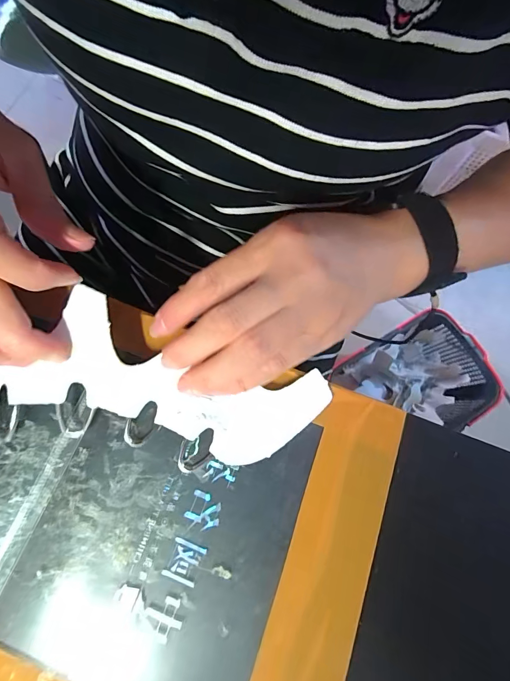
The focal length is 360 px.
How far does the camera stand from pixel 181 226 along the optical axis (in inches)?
12.16

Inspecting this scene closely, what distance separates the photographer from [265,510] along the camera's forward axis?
19.2 cm

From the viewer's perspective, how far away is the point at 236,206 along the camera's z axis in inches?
10.37

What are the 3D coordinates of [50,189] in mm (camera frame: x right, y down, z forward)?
(-103, -77, 174)

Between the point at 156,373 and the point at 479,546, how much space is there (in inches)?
8.89

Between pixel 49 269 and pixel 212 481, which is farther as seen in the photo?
pixel 212 481

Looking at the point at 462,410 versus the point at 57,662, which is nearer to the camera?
the point at 57,662

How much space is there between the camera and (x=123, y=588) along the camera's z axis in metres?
0.176

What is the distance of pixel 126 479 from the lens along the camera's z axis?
0.188m

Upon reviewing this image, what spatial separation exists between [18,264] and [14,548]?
5.38 inches

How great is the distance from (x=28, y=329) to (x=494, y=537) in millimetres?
288

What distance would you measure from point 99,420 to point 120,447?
0.019 m

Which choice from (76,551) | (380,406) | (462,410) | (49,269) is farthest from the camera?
(462,410)

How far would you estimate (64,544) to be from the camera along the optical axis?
0.583ft

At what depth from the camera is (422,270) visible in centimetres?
21.7

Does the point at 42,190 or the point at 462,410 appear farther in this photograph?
the point at 462,410

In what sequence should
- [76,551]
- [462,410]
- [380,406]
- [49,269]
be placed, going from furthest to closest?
[462,410] → [380,406] → [76,551] → [49,269]

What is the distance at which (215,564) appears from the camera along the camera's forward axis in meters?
0.182

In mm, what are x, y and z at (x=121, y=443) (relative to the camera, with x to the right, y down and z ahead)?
(-70, 53, 191)

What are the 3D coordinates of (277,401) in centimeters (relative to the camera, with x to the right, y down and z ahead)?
(1.2, 3.2, 20.2)

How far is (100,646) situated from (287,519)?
100mm

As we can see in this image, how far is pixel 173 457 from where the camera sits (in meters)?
0.195
